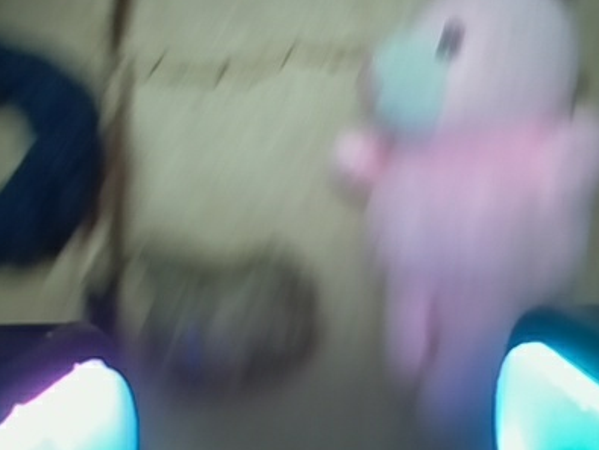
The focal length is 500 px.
- How far is the spot at (26, 173) from where the picture was taken? A rough figure will do. Write numbers in words.
- One hundred millimetres
- closer to camera: the spot at (458, 64) or the spot at (370, 408)?
- The spot at (458, 64)
- Judging from the image, how far is the spot at (26, 173) from the pink bunny at pixel (484, 137)? A rough figure will do. Write numbers in words.
- Ninety millimetres
- When you look at this photo, can you tell me which of the two, the spot at (316, 78) or the pink bunny at pixel (484, 137), is positioned farther away from the camera that took it?
- The spot at (316, 78)
- how far away is the spot at (293, 121) from the camera in this shot
A rough figure will do. Write numbers in words.
- One hundred seventeen millimetres
- Can you tell me which is farther away, the spot at (228, 234) or the spot at (523, 44)?
- The spot at (228, 234)
- How far apart, point to point, are the spot at (458, 64) and the spot at (316, 78)? A rough figure will do. Write numbers in words.
- Forty millimetres
